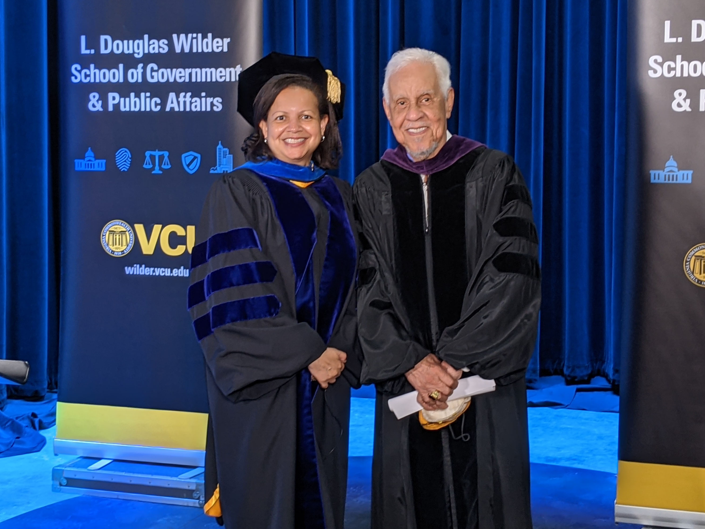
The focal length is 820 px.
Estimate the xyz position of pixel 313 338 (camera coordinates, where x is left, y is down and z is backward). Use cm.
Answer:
(11, 21, -239)

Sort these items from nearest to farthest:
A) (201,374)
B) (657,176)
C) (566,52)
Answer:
(657,176) → (201,374) → (566,52)

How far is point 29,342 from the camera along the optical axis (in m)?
5.93

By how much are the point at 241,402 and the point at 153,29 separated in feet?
5.93

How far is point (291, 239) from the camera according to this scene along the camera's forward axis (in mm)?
2436

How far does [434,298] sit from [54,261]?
13.8 ft

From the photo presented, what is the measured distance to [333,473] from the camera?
2549 mm

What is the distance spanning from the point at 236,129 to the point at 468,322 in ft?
4.88

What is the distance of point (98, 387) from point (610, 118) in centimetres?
366

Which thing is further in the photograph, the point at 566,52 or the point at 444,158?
the point at 566,52

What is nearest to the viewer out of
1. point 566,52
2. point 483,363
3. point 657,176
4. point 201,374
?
point 483,363

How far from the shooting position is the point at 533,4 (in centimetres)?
547

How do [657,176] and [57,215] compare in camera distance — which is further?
[57,215]

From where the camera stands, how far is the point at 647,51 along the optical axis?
282 centimetres

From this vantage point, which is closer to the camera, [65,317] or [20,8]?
[65,317]

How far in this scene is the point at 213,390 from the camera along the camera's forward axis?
2510 millimetres

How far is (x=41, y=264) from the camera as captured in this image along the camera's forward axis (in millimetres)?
5887

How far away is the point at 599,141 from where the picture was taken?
5.56 meters

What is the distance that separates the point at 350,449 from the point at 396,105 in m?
2.67

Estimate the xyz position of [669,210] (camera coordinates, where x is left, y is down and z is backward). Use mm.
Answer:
(-1101, -187, -2828)

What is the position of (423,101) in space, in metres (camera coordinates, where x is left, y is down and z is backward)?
(-0.22, -0.50, -2.51)

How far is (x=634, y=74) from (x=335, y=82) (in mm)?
1080

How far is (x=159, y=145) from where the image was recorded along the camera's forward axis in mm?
3531
